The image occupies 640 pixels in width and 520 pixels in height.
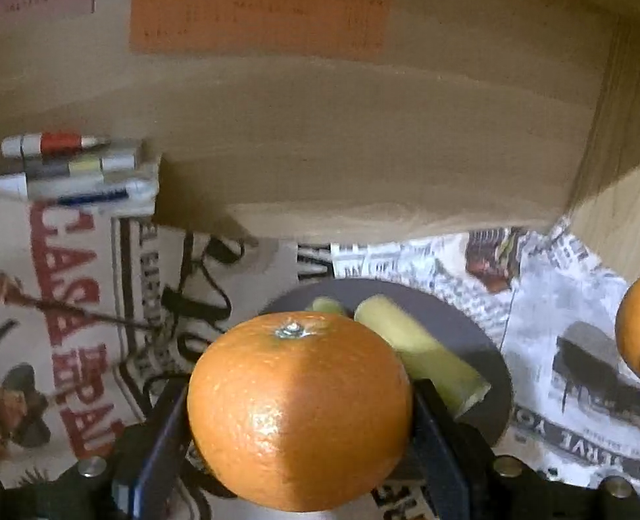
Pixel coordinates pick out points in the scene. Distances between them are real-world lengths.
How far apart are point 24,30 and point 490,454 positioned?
35.4 cm

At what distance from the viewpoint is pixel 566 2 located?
1.011ft

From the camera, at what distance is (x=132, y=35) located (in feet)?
0.785

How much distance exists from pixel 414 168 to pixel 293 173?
12.1cm

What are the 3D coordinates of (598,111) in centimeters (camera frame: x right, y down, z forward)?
(35.1, -19.1, 39.5)

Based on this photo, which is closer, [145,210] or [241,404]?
[241,404]

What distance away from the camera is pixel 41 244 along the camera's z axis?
0.176 m

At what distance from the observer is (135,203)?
0.690 feet

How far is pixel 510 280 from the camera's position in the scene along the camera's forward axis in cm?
42.6

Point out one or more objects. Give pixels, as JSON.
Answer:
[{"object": "dark plate", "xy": [489, 378]}]

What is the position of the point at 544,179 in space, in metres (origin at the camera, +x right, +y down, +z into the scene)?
(0.278, -0.102, 0.438)

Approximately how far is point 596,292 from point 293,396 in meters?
0.483

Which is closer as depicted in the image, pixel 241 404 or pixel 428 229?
pixel 241 404

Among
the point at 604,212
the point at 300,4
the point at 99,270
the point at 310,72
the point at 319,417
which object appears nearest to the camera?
the point at 319,417

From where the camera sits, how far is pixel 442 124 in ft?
1.181

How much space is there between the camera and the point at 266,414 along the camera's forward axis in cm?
8.5

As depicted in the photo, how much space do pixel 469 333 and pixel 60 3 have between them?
405mm

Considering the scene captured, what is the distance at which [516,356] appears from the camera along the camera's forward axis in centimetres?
30.9
